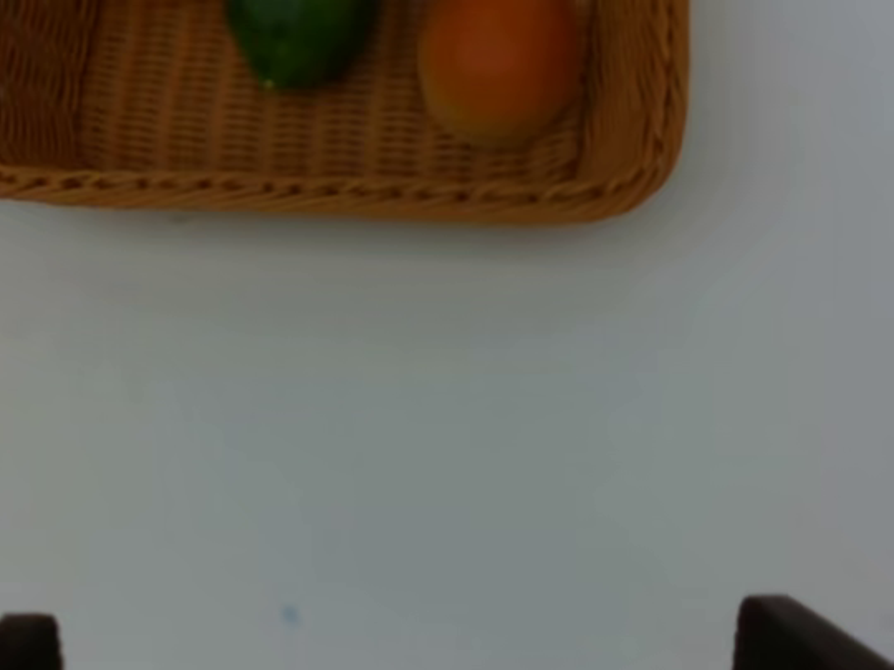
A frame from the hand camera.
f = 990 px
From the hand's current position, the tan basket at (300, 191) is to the left.
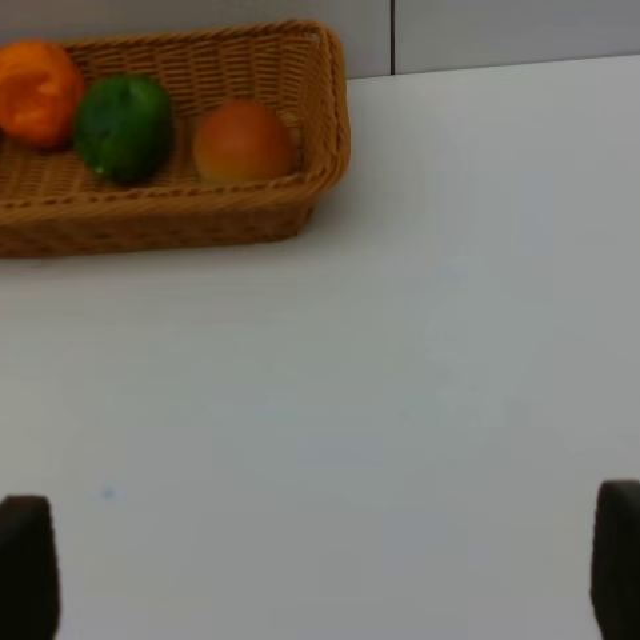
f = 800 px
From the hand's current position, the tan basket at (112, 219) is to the left.
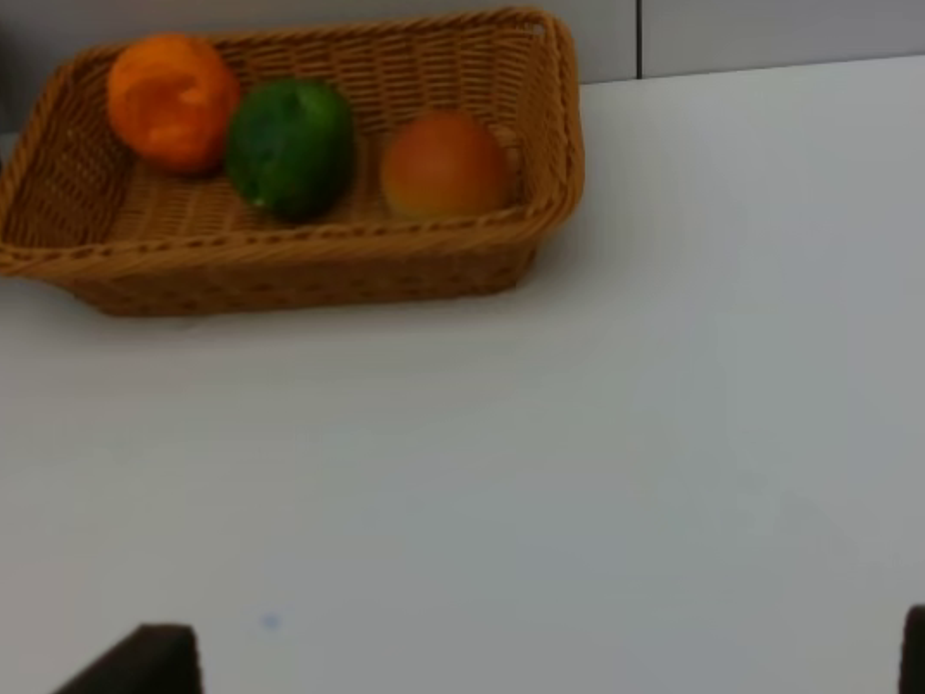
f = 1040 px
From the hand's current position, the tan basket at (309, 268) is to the left.
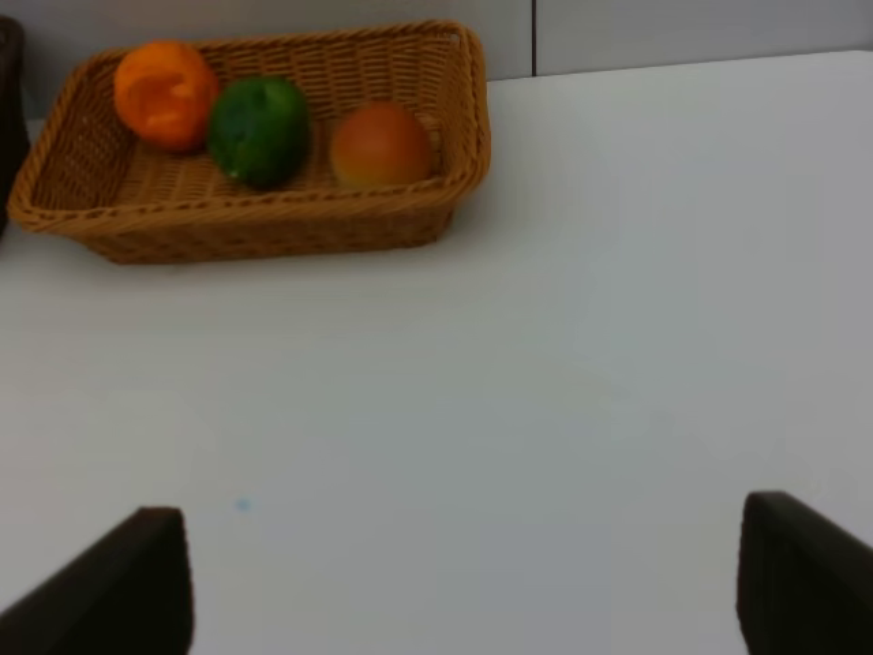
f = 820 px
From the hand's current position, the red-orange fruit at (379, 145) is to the left.
